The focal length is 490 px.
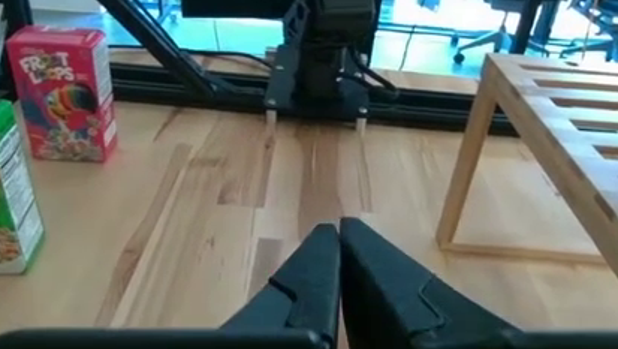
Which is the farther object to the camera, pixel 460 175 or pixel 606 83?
pixel 460 175

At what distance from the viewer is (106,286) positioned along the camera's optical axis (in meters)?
0.351

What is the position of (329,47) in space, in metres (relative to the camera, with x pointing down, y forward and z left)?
(-0.144, 0.543, -0.023)

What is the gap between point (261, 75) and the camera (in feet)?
2.116

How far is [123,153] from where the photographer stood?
49.4cm

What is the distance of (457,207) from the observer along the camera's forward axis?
1.290ft

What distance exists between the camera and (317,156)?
522 millimetres

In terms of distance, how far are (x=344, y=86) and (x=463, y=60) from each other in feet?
9.409

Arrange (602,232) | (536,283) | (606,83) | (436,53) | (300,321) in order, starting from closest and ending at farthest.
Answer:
(300,321) < (602,232) < (606,83) < (536,283) < (436,53)

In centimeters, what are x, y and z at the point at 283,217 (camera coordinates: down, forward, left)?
(3.8, 43.4, 2.3)

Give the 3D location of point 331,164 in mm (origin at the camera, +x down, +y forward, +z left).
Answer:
(-11, 513, -23)

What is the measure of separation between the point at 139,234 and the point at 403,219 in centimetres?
23.1

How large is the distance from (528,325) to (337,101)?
0.324 meters

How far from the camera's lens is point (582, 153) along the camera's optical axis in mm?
228

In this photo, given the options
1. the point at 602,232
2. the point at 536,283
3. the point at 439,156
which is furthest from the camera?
the point at 439,156

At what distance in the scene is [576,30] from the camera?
3.272 meters

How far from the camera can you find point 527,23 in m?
2.428

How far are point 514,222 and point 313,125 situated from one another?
24.6 centimetres

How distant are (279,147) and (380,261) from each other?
0.456 meters

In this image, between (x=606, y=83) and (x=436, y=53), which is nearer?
(x=606, y=83)

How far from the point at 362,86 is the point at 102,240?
363mm

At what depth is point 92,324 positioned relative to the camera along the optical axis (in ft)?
1.061

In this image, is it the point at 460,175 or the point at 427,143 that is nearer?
the point at 460,175
